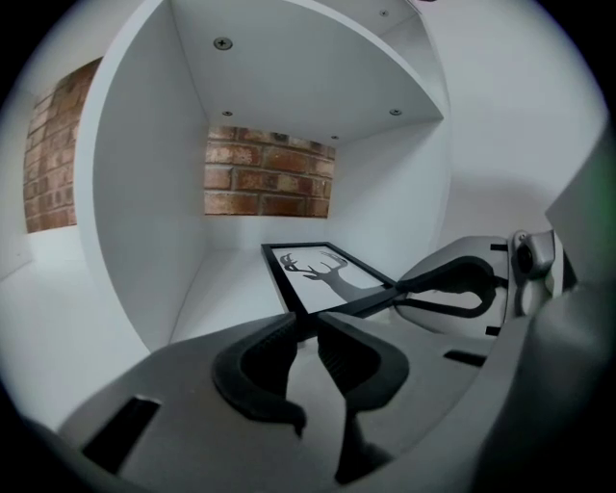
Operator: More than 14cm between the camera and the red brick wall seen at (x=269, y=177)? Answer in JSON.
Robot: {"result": true}
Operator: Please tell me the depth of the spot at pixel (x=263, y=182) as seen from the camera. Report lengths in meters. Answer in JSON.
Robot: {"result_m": 0.323}
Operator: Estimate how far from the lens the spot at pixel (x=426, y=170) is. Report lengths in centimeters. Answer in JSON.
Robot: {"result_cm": 13.1}
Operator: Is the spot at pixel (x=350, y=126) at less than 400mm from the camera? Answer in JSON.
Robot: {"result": true}
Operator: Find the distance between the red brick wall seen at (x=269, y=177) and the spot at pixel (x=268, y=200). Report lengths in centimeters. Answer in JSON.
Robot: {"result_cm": 5.6}
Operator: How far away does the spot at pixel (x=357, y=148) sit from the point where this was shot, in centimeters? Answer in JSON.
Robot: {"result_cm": 22.4}
